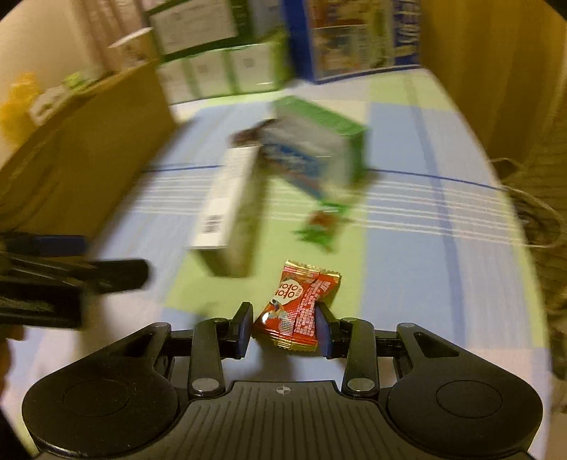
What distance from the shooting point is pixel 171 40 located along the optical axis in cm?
34.9

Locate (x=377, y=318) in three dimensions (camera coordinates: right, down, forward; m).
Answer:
(0.064, 0.050, 0.168)

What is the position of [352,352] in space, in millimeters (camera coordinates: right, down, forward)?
(21, 33, 74)

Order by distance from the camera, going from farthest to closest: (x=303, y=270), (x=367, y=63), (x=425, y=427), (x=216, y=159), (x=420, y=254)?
(x=367, y=63) > (x=216, y=159) > (x=420, y=254) > (x=303, y=270) > (x=425, y=427)

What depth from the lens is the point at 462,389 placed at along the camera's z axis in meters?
0.05

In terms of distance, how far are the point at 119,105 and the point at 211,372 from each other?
1.135 feet

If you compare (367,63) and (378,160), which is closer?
(378,160)

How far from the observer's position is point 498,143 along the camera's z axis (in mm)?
561

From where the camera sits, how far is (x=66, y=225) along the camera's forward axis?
0.711 ft

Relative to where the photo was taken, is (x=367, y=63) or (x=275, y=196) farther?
(x=367, y=63)

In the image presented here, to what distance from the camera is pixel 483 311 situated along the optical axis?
15.2cm

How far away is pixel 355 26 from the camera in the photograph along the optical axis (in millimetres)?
338

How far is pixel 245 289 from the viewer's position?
0.650 ft

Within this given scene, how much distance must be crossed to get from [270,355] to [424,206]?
18.6 centimetres

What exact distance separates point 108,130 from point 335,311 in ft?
1.06

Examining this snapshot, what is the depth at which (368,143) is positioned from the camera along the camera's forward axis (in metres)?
0.29

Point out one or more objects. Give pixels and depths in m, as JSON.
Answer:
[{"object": "long white box", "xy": [227, 209], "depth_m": 0.198}, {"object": "small green sweet", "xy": [321, 226], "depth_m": 0.209}, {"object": "red snack packet", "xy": [299, 308], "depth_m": 0.143}, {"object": "checked counter", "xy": [425, 248], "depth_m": 0.195}]

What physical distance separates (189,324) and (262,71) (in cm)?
41.3
